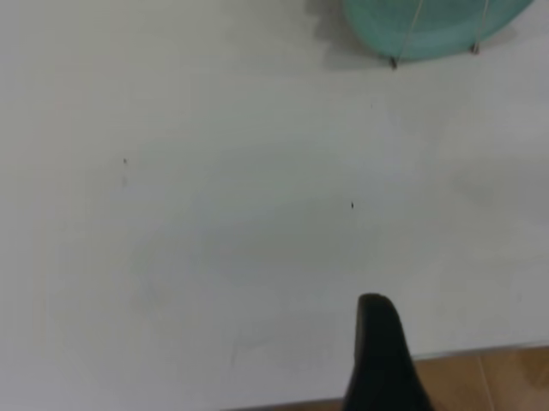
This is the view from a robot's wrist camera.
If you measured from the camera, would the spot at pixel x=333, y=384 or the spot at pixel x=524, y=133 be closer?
the spot at pixel x=333, y=384
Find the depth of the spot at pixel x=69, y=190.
484mm
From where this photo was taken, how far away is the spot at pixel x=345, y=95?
514mm
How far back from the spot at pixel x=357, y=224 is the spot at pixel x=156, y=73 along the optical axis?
79mm
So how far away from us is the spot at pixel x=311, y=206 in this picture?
466mm
